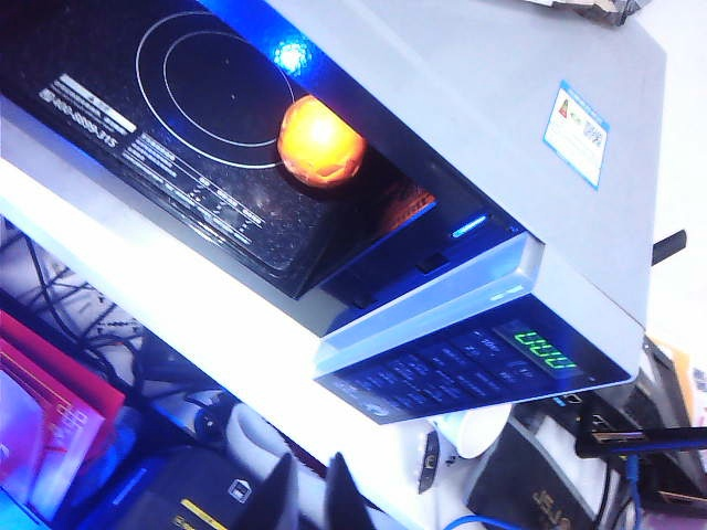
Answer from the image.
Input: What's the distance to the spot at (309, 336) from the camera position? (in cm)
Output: 44.0 centimetres.
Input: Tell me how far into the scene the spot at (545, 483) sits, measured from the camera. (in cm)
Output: 48.0 centimetres.
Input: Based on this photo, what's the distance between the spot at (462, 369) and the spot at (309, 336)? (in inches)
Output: 6.6 inches.
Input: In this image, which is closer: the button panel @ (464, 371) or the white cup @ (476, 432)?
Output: The button panel.
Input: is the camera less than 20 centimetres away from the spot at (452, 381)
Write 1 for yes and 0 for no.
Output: 0
